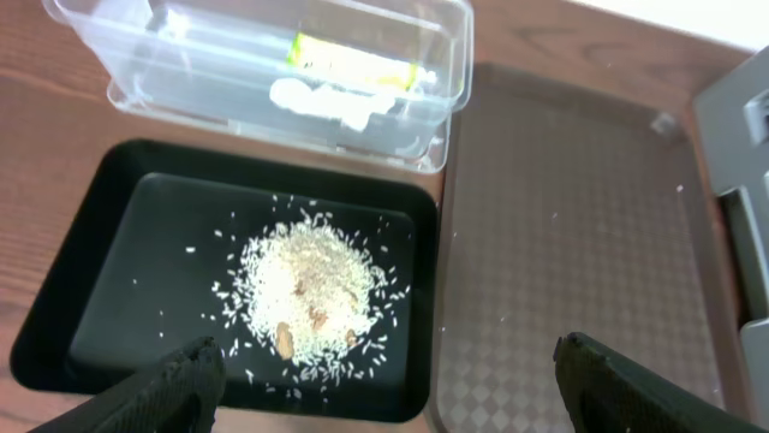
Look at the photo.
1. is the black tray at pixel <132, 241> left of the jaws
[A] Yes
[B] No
A
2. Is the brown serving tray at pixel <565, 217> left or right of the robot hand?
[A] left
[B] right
B
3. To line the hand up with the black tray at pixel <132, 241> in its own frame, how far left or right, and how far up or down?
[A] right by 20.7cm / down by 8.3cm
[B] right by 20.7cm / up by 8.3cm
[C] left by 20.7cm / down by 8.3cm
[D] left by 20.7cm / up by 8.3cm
C
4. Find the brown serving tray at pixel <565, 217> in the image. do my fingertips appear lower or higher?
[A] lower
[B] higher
A
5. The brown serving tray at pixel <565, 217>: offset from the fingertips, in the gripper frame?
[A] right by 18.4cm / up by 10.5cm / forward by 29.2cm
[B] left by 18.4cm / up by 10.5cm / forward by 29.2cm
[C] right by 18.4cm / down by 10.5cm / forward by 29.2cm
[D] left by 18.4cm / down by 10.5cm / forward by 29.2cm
C
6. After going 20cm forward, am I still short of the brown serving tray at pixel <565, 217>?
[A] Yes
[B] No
A
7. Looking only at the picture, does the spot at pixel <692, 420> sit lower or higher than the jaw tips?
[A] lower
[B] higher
A
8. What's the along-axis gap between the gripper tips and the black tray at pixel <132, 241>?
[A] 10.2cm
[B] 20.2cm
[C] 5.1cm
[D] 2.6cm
B
